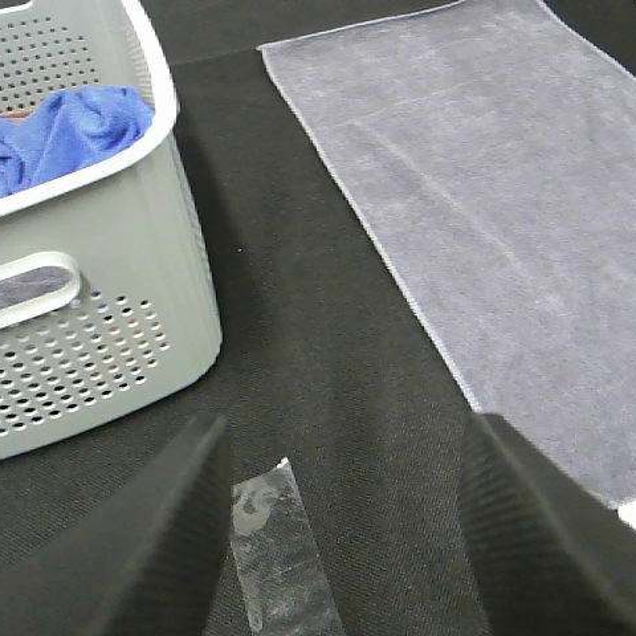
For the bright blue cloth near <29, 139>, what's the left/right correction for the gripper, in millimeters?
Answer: 221 mm left or so.
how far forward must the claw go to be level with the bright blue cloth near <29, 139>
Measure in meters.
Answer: I'd say 0.39 m.
